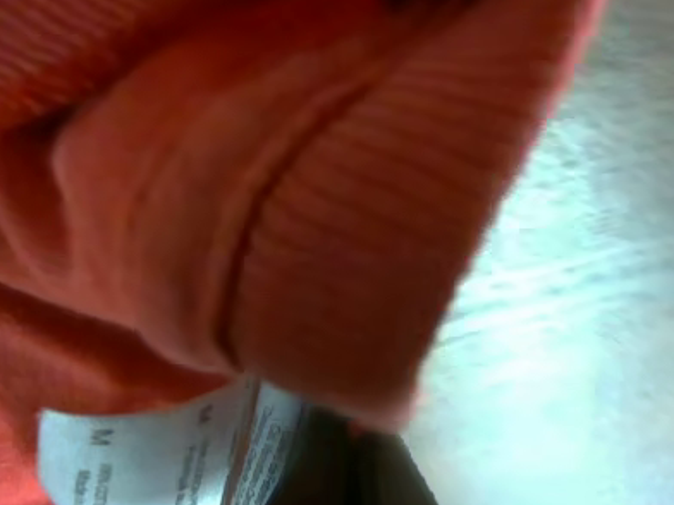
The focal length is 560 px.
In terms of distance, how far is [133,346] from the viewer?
13.6 centimetres

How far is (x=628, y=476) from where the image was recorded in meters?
0.265

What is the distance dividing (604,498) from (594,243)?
0.172 m

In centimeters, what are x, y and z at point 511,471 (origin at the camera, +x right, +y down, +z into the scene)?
(7.6, 9.5, 24.2)

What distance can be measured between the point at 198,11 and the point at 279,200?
40 millimetres

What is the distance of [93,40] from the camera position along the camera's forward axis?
0.097 meters

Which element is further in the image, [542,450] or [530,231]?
[542,450]

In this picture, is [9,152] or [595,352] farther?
[595,352]

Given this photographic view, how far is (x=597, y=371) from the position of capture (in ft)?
0.690

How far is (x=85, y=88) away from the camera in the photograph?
0.101 meters

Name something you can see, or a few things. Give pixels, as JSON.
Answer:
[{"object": "white neck label", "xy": [148, 468]}, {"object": "ribbed collar", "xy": [372, 220]}]

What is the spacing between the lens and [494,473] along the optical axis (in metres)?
0.240

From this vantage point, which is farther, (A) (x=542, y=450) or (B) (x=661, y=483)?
(B) (x=661, y=483)

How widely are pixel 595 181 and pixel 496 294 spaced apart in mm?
45

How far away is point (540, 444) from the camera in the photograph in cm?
23.3

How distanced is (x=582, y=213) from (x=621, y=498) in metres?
0.192

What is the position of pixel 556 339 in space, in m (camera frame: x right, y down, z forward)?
(0.077, 0.030, 0.194)

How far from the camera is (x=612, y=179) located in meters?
0.156
